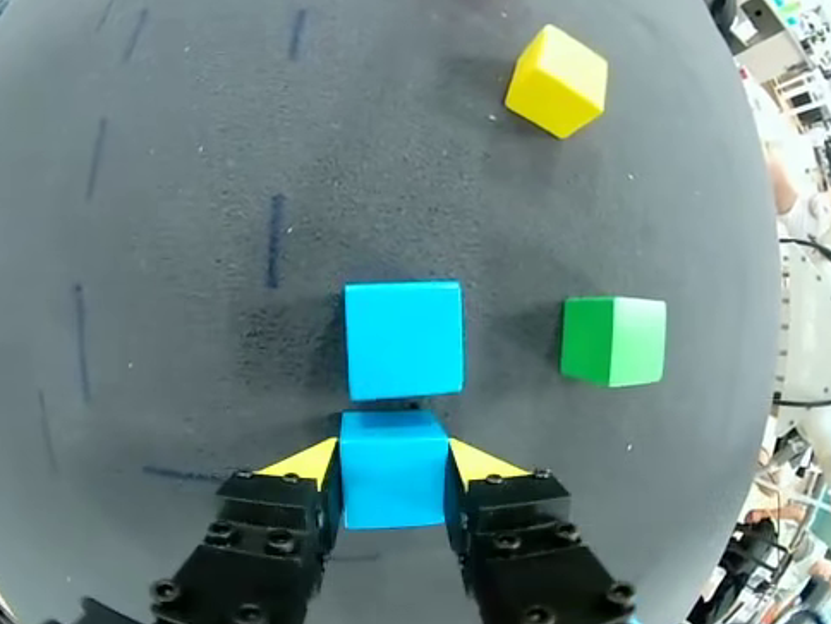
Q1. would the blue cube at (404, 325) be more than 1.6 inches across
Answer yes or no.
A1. no

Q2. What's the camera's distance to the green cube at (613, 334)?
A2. Around 4.0 inches.

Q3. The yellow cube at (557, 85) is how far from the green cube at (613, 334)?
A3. It comes to 3.5 inches.

